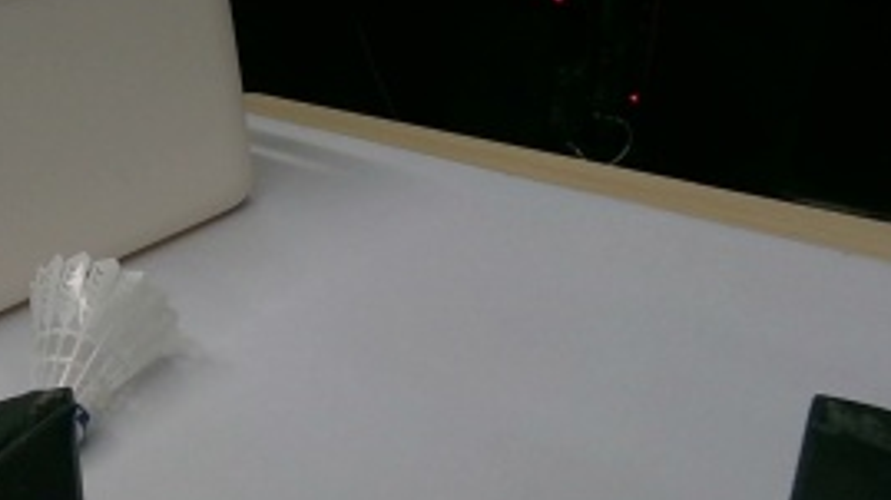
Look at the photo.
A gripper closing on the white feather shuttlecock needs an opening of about 6 cm.
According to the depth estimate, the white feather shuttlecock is 29 cm from the camera.
